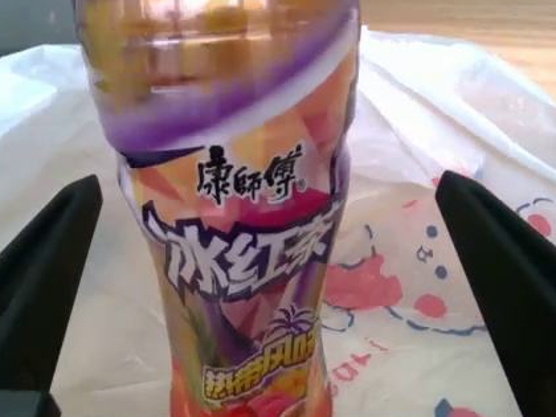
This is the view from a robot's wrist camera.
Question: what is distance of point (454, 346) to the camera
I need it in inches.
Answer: Looks like 8.8 in.

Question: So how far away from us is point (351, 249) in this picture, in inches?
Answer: 10.2 in from the camera.

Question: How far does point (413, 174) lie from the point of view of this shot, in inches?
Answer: The depth is 9.1 in.

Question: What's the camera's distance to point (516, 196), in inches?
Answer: 8.5 in, roughly.

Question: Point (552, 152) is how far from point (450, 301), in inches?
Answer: My estimate is 3.3 in.

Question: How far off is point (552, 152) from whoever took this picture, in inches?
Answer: Close to 8.2 in.

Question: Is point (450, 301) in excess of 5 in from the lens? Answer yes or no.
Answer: Yes.

